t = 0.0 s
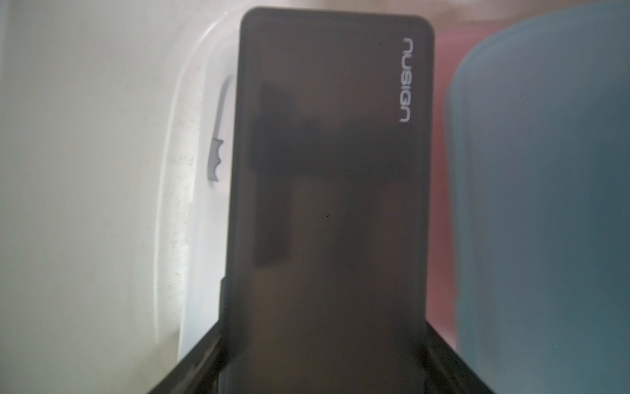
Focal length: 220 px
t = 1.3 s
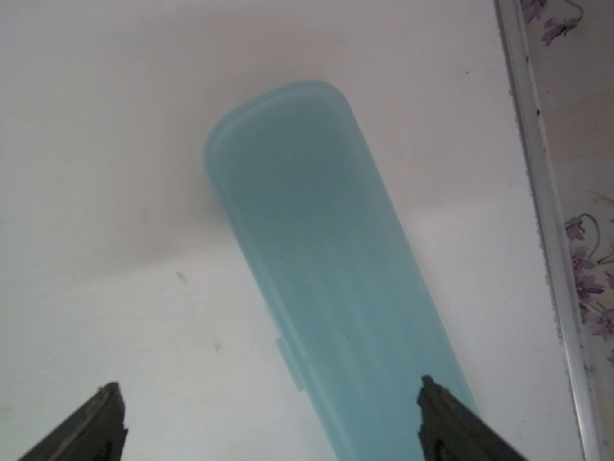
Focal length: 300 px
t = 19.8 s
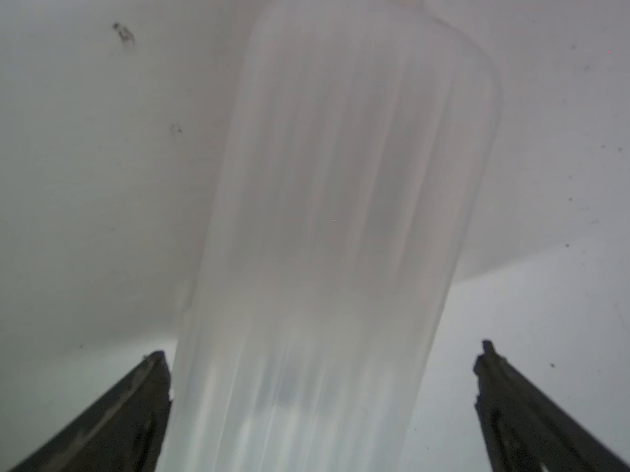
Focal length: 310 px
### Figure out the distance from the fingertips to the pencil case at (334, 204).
roughly 49 millimeters

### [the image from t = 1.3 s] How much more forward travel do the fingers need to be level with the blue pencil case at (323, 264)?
roughly 71 millimeters

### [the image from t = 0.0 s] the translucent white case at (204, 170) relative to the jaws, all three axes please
left 81 millimeters, up 35 millimeters, forward 80 millimeters

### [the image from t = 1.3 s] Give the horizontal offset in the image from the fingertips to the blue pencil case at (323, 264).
right 26 millimeters

